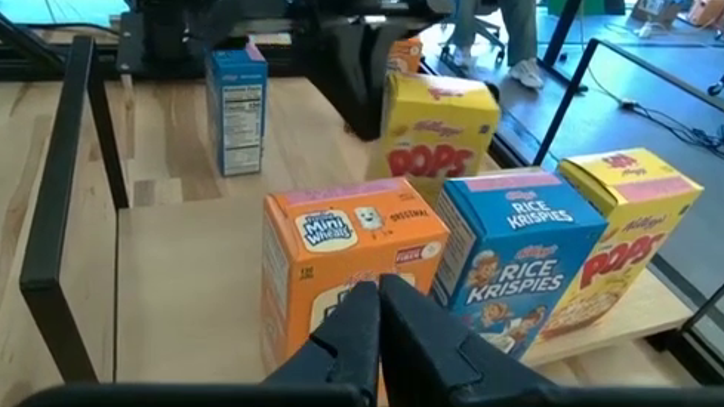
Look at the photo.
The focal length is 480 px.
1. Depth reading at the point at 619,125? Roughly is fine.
Looks like 2.88 meters.
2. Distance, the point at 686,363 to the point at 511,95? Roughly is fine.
Roughly 2.81 meters in a straight line.
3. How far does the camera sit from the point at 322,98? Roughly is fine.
The depth is 0.66 meters.
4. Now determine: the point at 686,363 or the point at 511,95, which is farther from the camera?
I'd go with the point at 511,95.
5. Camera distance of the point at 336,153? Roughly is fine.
Estimated at 0.55 meters.
